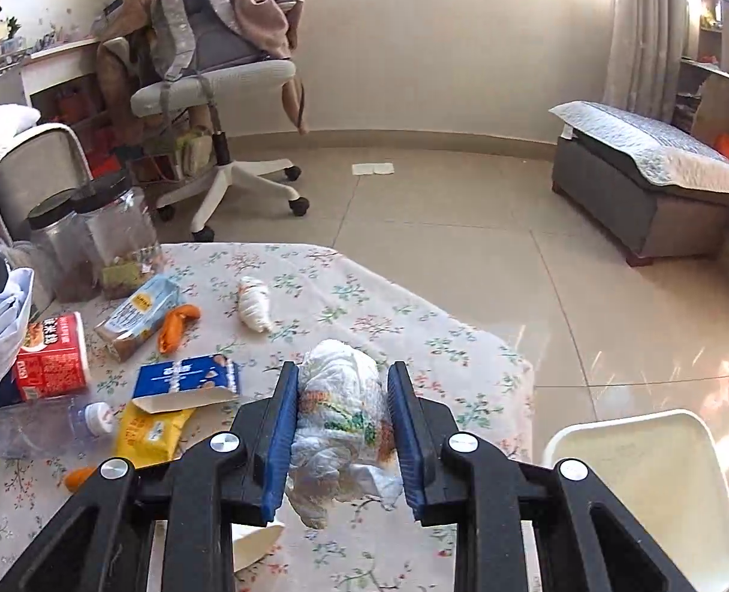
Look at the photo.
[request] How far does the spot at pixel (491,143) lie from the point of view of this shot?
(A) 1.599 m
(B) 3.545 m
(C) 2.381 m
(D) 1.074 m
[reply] (A)
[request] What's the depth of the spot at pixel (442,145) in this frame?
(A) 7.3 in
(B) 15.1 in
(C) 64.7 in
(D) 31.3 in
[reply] (C)
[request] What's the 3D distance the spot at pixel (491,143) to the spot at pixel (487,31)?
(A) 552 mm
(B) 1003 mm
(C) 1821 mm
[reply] (A)
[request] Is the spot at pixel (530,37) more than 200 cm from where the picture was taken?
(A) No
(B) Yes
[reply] (A)
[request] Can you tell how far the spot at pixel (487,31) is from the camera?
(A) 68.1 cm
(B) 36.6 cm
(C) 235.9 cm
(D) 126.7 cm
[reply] (D)
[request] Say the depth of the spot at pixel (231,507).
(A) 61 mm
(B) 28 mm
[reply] (A)
